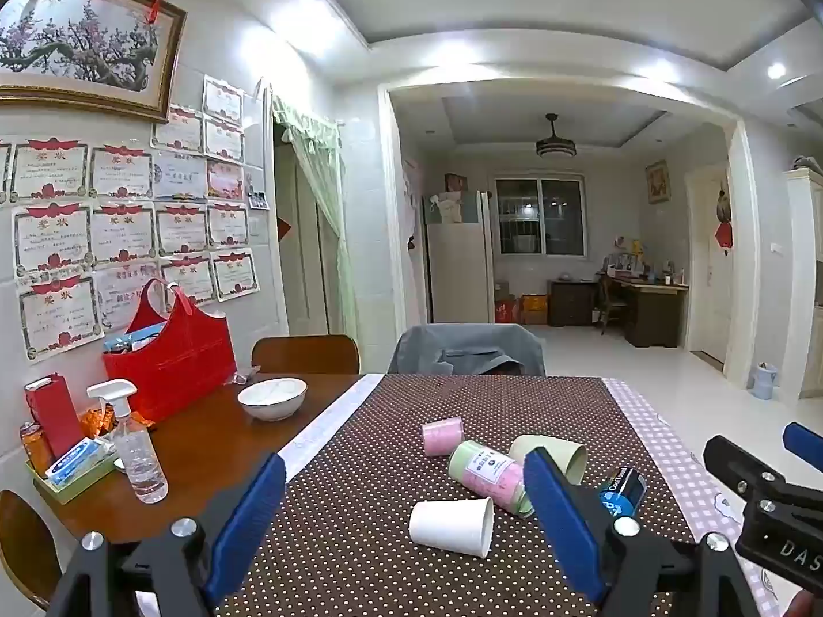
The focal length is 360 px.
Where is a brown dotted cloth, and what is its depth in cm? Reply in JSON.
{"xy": [376, 596], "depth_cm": 31.6}
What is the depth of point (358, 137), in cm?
226.5
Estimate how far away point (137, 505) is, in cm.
44.2
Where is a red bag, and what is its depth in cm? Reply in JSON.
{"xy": [171, 350], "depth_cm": 80.8}
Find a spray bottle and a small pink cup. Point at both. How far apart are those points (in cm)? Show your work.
Spray bottle: pixel (131, 442), depth ~ 43.8 cm
Small pink cup: pixel (443, 435), depth ~ 56.2 cm
Difference in the image plane ~ 50.2 cm
Depth difference = 56.2 - 43.8 = 12.4 cm
Total distance = sqrt(difference in the image plane**2 + depth difference**2) = sqrt(50.2**2 + 12.4**2) = 51.7 cm
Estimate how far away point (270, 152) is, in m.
1.51
